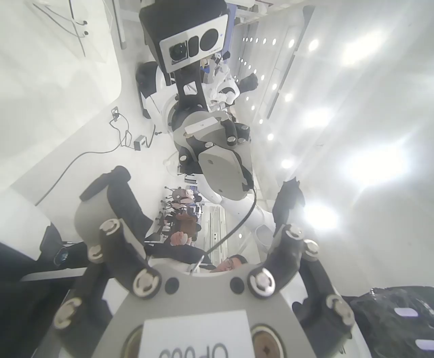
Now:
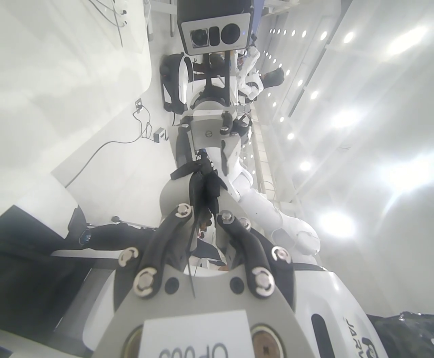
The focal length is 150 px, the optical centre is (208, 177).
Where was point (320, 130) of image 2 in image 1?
[296, 130]
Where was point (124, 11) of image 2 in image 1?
[85, 22]
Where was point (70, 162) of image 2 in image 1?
[41, 177]
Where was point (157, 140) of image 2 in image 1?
[138, 148]
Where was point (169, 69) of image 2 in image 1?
[145, 76]
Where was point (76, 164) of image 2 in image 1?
[48, 179]
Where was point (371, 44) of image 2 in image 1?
[332, 51]
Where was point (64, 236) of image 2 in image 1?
[36, 258]
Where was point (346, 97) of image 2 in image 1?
[316, 99]
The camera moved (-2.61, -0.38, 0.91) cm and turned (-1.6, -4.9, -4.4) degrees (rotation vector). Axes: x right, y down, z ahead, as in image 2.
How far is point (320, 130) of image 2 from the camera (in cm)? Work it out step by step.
Same point in image 1: (296, 130)
Lens distortion: small
With the camera's turn undone = (296, 130) rotated by (1.6, 4.9, 4.4) degrees = (319, 130)
Disparity in x = 319 - 320 = -1 px, too small to triangulate
Depth: about 471.0 cm
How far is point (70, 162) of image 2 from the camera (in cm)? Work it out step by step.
Same point in image 1: (41, 177)
Lens distortion: small
With the camera's turn undone = (41, 177) rotated by (1.6, 4.9, 4.4) degrees = (68, 162)
Disparity in x = 68 - 70 = -2 px, too small to triangulate
Depth: about 94.7 cm
